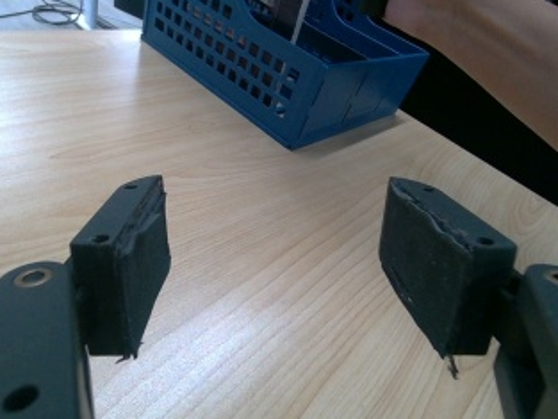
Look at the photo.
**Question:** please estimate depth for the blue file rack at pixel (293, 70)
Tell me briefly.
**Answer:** The camera is 0.361 m from the blue file rack at pixel (293, 70).

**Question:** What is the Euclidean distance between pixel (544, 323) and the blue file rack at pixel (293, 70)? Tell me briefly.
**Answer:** Approximately 0.332 m.

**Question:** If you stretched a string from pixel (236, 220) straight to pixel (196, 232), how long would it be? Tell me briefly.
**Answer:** ~0.034 m

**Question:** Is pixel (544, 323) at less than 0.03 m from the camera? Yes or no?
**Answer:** No

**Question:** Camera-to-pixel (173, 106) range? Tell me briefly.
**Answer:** It's about 0.375 m away.

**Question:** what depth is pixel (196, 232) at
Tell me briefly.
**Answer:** 0.260 m.

